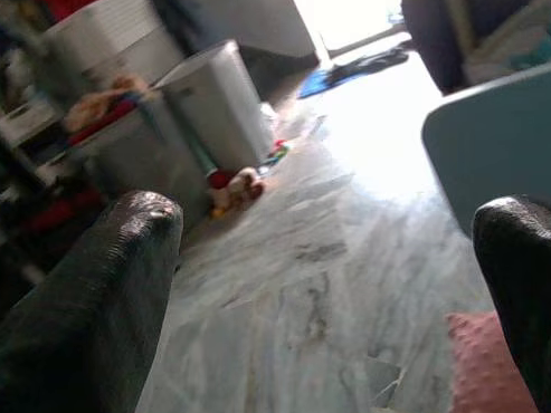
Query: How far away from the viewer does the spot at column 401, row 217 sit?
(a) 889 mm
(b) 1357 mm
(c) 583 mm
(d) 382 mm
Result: b
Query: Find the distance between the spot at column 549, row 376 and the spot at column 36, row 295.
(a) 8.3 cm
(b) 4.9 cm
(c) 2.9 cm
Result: a
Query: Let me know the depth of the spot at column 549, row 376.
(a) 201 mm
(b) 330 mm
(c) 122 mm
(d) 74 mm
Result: d
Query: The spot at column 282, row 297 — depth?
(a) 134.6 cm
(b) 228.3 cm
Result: a
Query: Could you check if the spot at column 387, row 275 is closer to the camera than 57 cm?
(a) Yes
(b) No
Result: b
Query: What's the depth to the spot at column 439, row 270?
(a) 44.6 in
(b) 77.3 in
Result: a
